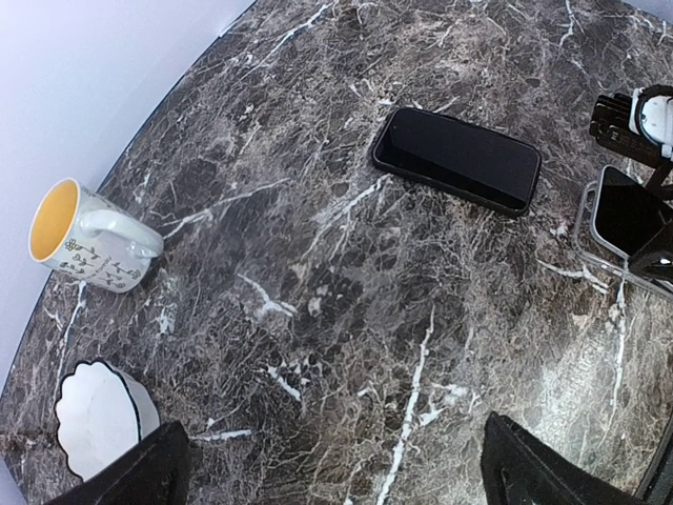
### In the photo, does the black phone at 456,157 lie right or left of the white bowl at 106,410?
right

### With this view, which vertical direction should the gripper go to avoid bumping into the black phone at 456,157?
down

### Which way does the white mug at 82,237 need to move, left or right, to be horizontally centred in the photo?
right

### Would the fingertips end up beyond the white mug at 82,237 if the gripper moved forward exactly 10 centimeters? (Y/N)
N.

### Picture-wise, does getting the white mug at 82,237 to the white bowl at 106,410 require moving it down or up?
down

